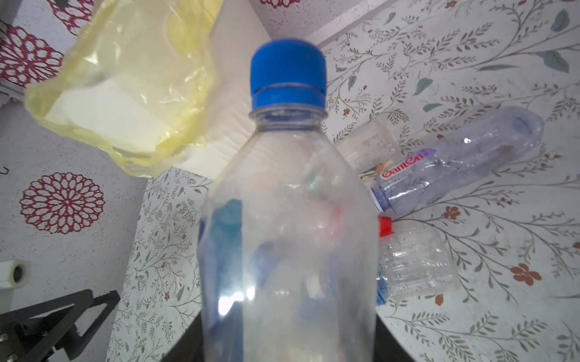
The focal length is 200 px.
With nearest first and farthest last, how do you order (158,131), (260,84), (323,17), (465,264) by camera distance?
1. (260,84)
2. (158,131)
3. (465,264)
4. (323,17)

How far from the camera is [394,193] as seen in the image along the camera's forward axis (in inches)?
9.51

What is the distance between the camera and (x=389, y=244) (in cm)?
26.8

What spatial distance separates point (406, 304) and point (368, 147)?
0.183 metres

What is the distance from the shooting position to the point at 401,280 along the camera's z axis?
249 mm

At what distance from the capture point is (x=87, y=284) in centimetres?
58.2

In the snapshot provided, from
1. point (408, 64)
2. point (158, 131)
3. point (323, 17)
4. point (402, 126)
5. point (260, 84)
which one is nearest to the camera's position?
point (260, 84)

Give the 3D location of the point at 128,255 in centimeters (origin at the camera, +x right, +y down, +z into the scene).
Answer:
(-54.0, 25.2, 68.2)

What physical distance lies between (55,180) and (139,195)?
0.710 ft

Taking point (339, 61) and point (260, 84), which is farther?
point (339, 61)

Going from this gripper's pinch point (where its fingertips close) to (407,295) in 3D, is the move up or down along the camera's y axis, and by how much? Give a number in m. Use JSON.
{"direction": "down", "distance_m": 0.083}

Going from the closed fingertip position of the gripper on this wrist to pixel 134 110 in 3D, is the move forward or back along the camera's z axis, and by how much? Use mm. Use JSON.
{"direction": "forward", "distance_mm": 76}

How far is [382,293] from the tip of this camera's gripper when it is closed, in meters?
0.181

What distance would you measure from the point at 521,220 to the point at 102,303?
1.802 ft

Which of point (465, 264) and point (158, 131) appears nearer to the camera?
point (158, 131)

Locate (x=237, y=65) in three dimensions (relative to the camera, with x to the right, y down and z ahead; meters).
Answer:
(-0.054, -0.110, 0.214)

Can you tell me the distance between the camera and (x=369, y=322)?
2.48 inches

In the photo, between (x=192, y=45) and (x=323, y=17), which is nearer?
(x=192, y=45)

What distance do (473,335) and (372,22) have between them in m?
0.482

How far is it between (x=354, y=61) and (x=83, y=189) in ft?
2.762

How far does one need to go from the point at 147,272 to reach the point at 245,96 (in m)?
0.560

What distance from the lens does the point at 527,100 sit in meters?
0.239

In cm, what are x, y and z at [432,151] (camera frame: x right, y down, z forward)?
(16.3, -2.6, 22.8)

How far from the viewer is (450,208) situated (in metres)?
0.246

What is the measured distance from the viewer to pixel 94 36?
13.6cm

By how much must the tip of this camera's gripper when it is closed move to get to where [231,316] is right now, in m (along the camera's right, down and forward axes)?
(-0.014, -0.016, -0.041)

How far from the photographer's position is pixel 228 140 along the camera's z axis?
25.0 centimetres
